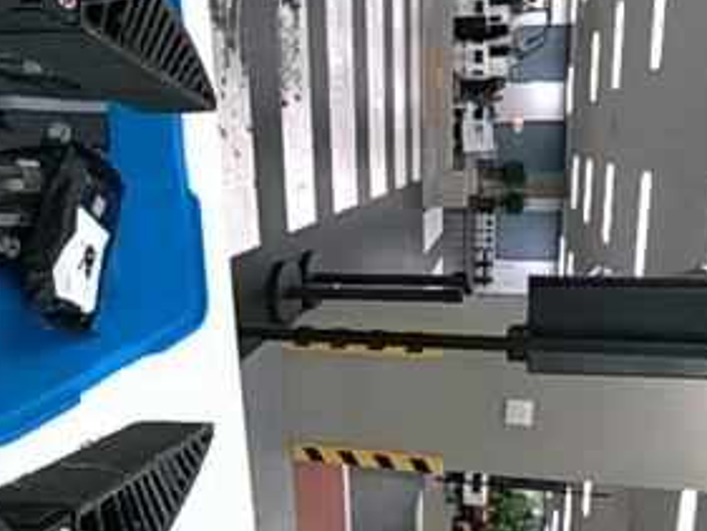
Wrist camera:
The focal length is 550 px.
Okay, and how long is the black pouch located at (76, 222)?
~132mm

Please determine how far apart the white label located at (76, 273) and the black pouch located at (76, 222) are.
~36mm

